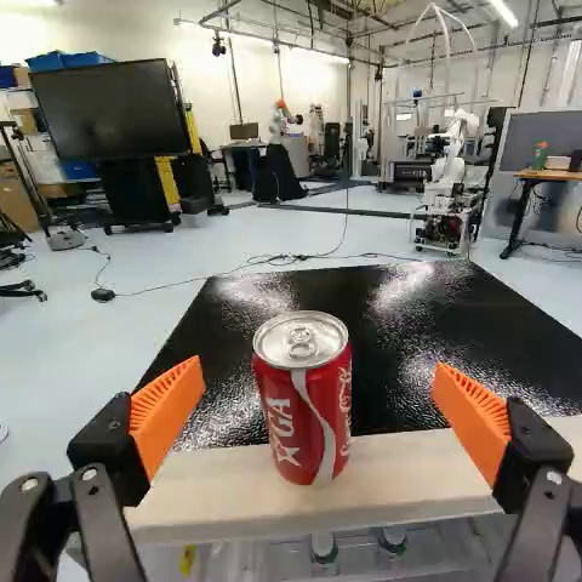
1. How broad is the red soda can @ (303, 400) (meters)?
0.052 m
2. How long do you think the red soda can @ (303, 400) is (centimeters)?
11.4 cm
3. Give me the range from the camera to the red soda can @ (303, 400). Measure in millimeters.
153 mm
